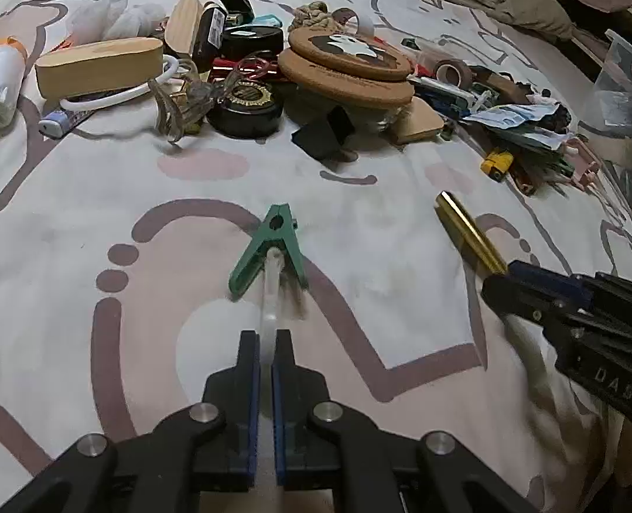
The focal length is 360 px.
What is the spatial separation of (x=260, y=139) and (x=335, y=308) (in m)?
0.114

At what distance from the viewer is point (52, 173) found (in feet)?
0.483

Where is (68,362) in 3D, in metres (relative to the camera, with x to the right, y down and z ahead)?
(-0.088, 0.040, 0.103)

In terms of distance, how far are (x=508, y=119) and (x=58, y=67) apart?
348 mm

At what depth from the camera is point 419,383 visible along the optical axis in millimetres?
144

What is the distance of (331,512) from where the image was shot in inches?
4.07

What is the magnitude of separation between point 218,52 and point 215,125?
83mm

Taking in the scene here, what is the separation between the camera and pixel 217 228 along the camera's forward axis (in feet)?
0.522

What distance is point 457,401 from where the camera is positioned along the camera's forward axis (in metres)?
0.143

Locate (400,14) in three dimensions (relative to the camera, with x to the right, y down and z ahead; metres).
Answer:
(0.157, -0.399, 0.491)

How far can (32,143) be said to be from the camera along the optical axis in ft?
0.504

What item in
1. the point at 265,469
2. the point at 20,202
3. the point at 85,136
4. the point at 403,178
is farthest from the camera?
the point at 403,178

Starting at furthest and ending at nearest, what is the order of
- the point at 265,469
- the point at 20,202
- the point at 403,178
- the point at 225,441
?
1. the point at 403,178
2. the point at 20,202
3. the point at 265,469
4. the point at 225,441

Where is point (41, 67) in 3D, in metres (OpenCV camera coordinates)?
(-0.159, -0.115, 0.145)

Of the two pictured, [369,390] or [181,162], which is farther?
[181,162]

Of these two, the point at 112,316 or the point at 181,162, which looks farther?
the point at 181,162

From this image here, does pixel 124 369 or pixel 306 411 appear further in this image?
pixel 124 369

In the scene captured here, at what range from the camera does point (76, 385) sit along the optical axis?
0.100 meters

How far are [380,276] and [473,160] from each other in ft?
0.547

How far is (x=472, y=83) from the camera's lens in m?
0.327

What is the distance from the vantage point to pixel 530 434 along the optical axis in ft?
0.470

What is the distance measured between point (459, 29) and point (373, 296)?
65.6 centimetres

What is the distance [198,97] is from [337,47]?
0.117 metres
